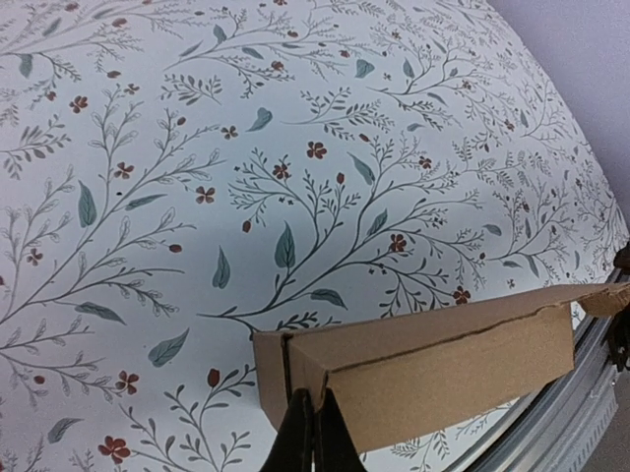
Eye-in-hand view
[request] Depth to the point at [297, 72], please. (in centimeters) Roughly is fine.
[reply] 28 centimeters from the camera.
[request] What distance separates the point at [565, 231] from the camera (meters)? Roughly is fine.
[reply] About 0.34 meters.
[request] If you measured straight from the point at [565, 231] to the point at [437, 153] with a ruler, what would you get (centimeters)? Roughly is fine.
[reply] approx 22 centimeters
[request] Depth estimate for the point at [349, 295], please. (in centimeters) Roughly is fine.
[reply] Depth: 23 centimeters.
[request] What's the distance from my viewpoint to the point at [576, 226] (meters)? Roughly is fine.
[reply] It's 0.35 meters away.
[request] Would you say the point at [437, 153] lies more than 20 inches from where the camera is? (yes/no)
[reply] No
